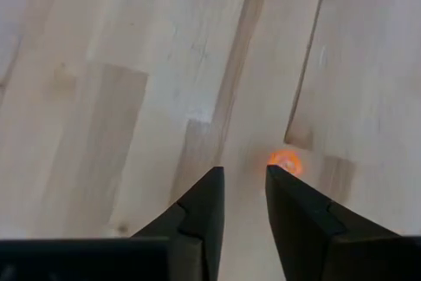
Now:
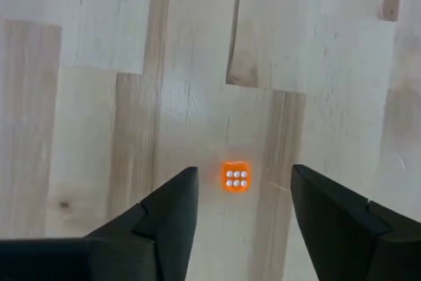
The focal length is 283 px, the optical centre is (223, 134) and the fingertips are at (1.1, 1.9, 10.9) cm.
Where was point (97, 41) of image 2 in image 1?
[176, 90]
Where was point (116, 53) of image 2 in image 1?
[190, 102]
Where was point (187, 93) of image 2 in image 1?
[248, 145]
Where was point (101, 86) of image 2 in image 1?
[174, 128]
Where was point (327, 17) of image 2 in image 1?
[384, 97]
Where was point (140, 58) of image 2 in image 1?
[211, 109]
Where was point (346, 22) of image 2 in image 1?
[402, 103]
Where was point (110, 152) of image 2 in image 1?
[171, 186]
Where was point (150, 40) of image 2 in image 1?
[222, 94]
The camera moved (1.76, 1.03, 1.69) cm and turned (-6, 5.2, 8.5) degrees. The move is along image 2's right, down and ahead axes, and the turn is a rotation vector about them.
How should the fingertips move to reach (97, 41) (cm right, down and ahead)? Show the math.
In image 1: (176, 90)
Lens distortion: small
Without the rotation = (176, 90) rotated by (6, -5.2, -8.5) degrees = (139, 68)
Parallax in x = 139 - 97 = 42 px
Pixels from centre = 139 - 223 = -84 px
Depth = (focal length * move right - pixels from centre * move ahead) / parallax = (283 * 1.76 - (-84) * 1.69) / 42 = (498.08 - (-141.96)) / 42 = 640.04 / 42 = 15.2 cm
Right of the camera = (x - centre x) * depth / focal length = (97 - 223) * 15.2 / 283 = -6.8 cm
Down from the camera = (y - centre y) * depth / focal length = (41 - 134) * 15.2 / 283 = -5.0 cm
From the fingertips = (right, down, depth) - fingertips = (-6.8, -5.0, 15.2) - (1.1, 1.9, 10.9) = (-7.9, -6.9, 4.3) cm
Between the fingers? no
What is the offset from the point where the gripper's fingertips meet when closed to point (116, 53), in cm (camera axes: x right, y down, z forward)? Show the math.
In image 1: (190, 102)
Lens distortion: small
Without the rotation = (190, 102) rotated by (6, -5.2, -8.5) degrees = (156, 78)
Parallax in x = 156 - 116 = 40 px
Pixels from centre = 156 - 223 = -67 px
Depth = (focal length * move right - pixels from centre * move ahead) / parallax = (283 * 1.76 - (-67) * 1.69) / 40 = (498.08 - (-113.23)) / 40 = 611.31 / 40 = 15.3 cm
Right of the camera = (x - centre x) * depth / focal length = (116 - 223) * 15.3 / 283 = -5.8 cm
Down from the camera = (y - centre y) * depth / focal length = (53 - 134) * 15.3 / 283 = -4.4 cm
From the fingertips = (right, down, depth) - fingertips = (-5.8, -4.4, 15.3) - (1.1, 1.9, 10.9) = (-6.9, -6.3, 4.4) cm
Between the fingers? no
